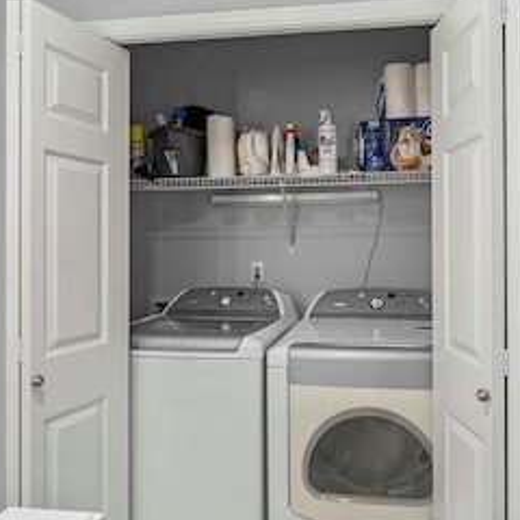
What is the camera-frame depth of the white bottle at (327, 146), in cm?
248.2
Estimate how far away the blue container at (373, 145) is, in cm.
241.8
